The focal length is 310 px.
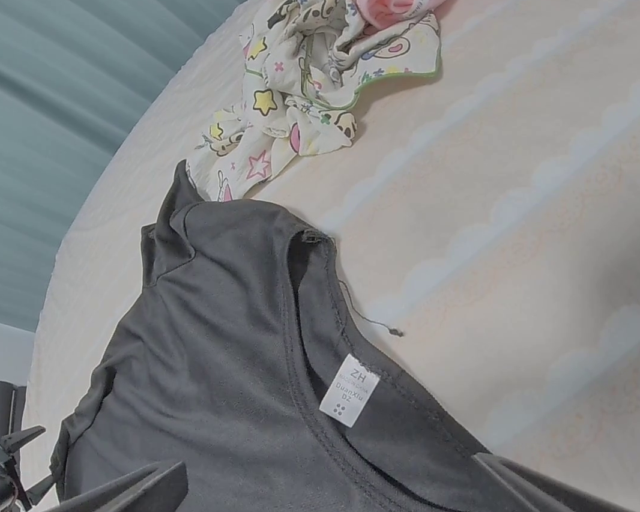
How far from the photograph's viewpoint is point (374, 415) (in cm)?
13.4

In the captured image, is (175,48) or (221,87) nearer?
(221,87)

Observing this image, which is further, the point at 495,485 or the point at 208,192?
the point at 208,192

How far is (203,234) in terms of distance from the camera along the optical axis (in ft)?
0.848

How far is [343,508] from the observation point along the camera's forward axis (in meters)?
0.117

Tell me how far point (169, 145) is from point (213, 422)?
533 millimetres

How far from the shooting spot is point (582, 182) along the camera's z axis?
0.124m

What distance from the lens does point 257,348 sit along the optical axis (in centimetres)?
19.0

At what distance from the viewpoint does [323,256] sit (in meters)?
0.195

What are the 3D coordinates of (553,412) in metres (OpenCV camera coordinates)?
(0.093, 0.057, 0.094)

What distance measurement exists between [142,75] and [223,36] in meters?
0.717

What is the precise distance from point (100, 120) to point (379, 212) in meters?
1.645

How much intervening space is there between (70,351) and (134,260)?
11.97 inches

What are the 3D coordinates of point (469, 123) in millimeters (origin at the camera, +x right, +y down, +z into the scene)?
(91, -84, 178)

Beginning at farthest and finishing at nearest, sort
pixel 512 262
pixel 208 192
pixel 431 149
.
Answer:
1. pixel 208 192
2. pixel 431 149
3. pixel 512 262

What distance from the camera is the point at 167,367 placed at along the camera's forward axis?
245 millimetres

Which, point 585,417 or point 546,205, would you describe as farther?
point 546,205

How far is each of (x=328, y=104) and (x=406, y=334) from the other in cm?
17.6

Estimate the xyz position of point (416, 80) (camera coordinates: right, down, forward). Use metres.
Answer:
(0.073, -0.136, 0.222)

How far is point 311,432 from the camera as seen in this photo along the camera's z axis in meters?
0.144

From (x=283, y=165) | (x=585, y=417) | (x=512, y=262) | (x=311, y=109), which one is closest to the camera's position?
(x=585, y=417)

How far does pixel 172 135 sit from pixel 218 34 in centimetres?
52.8

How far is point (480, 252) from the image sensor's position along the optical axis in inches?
5.57
